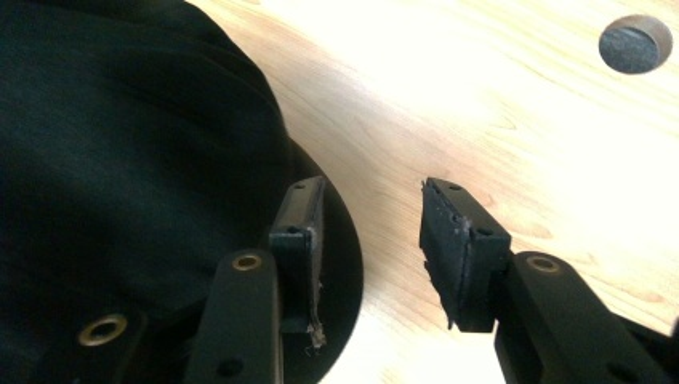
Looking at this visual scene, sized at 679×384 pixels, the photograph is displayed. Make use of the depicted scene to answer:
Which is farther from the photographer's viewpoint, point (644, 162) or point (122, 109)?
point (644, 162)

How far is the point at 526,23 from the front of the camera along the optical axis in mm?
298

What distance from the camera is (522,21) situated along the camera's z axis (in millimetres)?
299

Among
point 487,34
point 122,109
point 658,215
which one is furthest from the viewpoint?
point 487,34

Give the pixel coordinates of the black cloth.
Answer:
(136, 160)

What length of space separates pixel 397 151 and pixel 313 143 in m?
0.082

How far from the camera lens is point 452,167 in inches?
11.96

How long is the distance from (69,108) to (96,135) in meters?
0.015

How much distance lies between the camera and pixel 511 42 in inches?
11.80

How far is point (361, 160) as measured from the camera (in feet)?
1.063

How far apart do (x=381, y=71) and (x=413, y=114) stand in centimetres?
5.2

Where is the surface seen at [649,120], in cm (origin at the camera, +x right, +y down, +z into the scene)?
(24.3, -5.6, 27.1)

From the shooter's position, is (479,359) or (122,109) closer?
(122,109)

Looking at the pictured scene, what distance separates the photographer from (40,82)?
0.144 meters

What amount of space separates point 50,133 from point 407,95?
26.1 cm

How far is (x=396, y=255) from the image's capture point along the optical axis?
0.311 metres

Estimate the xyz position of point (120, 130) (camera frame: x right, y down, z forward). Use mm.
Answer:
(-94, -26, 149)

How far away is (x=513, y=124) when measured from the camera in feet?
0.965
